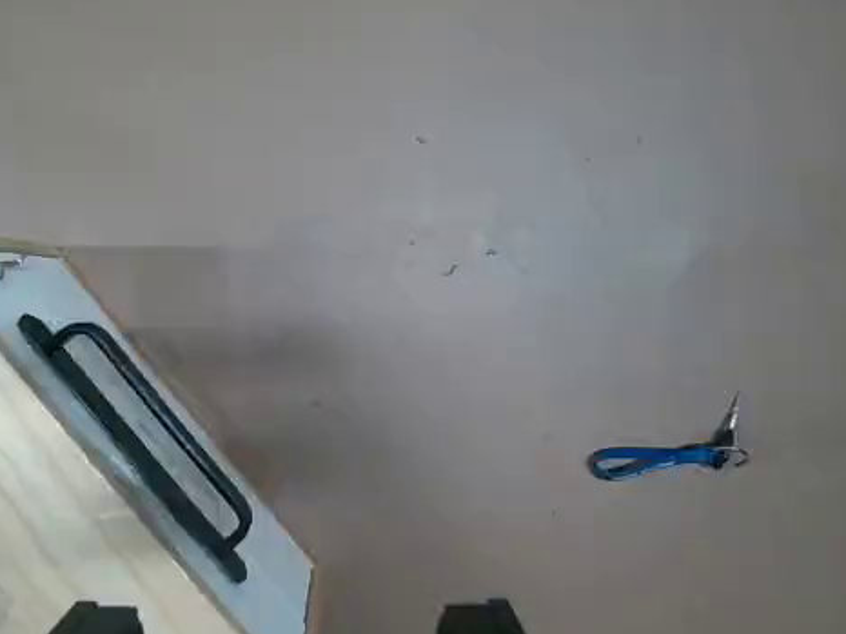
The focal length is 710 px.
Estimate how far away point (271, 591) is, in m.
0.47
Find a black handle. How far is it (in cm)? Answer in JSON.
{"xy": [48, 344], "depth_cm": 41.2}
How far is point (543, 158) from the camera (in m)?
0.55
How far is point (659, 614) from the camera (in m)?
0.60
